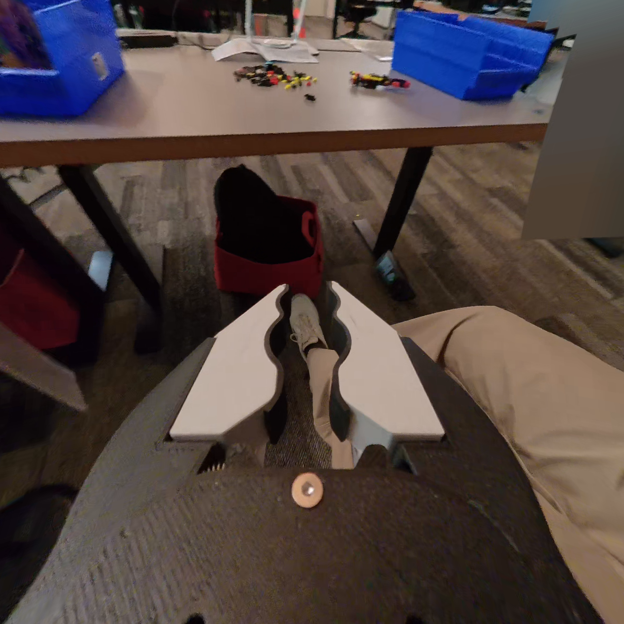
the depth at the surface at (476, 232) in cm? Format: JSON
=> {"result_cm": 150.2}
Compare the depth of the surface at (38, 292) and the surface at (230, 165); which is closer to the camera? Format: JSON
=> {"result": "surface at (38, 292)"}
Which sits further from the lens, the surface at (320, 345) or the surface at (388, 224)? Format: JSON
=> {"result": "surface at (388, 224)"}
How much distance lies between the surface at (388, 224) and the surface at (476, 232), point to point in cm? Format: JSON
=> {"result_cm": 71.2}
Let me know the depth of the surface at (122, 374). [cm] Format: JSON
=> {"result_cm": 87.3}
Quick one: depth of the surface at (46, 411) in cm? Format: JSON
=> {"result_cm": 78.7}
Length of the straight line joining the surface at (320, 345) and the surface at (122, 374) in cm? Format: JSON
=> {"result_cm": 66.9}
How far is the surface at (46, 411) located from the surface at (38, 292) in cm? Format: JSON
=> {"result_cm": 35.8}
